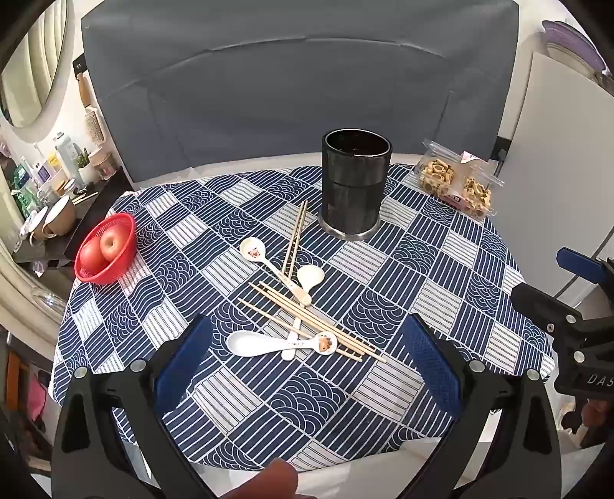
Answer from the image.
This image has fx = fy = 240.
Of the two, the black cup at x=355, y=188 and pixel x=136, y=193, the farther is pixel x=136, y=193.
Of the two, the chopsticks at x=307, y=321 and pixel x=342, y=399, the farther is the chopsticks at x=307, y=321.
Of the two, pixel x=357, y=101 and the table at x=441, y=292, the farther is pixel x=357, y=101.
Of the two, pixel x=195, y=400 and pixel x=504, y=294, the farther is pixel x=504, y=294.
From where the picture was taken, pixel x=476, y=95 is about 39 cm away.
